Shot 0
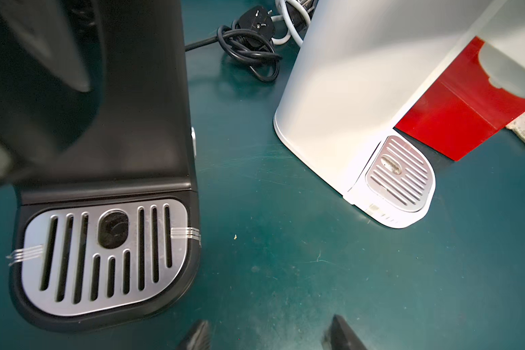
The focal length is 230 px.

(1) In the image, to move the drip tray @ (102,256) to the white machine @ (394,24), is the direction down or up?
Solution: Up.
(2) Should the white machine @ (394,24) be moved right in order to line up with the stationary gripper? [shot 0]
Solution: Nope.
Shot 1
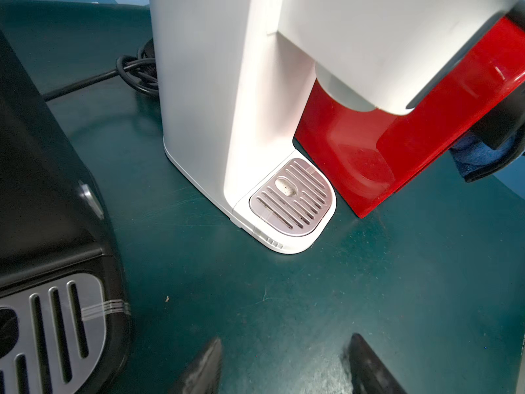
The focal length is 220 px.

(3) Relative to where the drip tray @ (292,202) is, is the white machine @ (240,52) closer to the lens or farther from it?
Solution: Closer.
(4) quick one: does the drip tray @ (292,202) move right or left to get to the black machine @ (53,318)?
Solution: Left.
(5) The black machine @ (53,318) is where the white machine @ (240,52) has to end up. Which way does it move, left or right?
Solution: Left.
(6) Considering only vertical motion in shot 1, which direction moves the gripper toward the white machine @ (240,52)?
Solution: Up.
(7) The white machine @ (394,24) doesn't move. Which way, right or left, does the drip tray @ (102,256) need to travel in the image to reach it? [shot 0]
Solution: Right.
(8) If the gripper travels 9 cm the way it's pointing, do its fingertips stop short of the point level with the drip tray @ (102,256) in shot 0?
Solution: Nope.
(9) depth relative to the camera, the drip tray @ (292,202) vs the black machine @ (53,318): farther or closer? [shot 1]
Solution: Farther.
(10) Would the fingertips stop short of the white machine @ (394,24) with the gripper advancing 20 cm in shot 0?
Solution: Nope.
